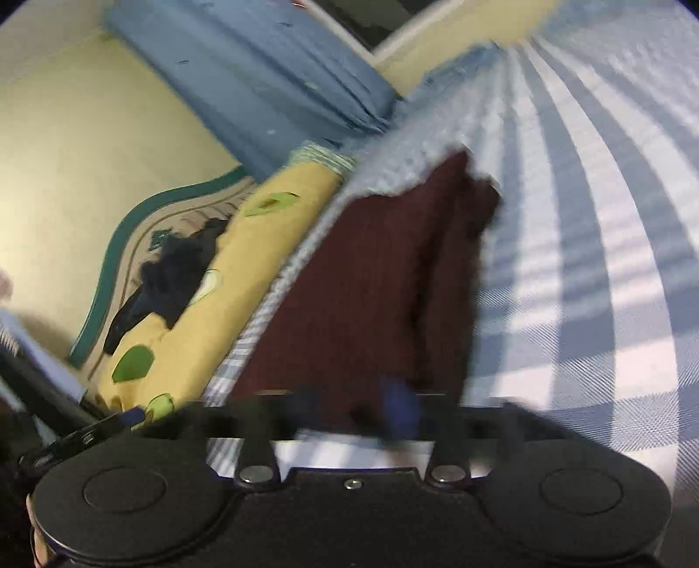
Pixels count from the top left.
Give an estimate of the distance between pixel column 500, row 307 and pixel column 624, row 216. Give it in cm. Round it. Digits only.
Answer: 11
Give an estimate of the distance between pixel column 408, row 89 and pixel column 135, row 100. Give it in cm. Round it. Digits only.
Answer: 145
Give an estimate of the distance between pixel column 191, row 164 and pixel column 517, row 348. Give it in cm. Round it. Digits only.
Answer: 178
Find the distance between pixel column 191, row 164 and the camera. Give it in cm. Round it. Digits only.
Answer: 147
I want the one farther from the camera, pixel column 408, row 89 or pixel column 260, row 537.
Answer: pixel column 408, row 89
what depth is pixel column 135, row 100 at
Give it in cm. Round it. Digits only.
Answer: 123
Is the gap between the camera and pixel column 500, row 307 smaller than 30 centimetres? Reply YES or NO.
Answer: YES
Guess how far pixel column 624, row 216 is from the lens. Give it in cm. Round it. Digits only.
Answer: 15
